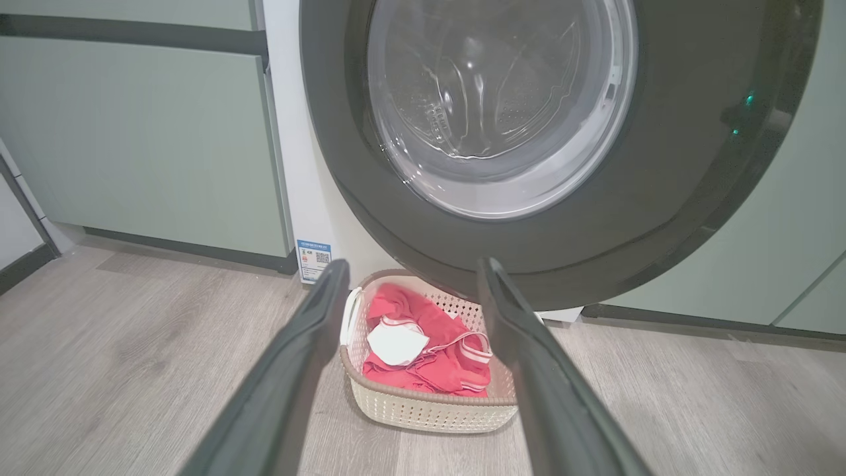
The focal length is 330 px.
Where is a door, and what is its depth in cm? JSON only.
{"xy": [661, 218], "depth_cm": 25.9}
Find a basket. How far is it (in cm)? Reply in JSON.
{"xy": [430, 410], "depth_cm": 44.5}
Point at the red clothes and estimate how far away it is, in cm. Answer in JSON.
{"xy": [442, 363], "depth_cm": 54.4}
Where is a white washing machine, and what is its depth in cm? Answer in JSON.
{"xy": [293, 165], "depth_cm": 54.2}
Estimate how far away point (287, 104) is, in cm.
48.1
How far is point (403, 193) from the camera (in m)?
0.52
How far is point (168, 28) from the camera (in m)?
0.45
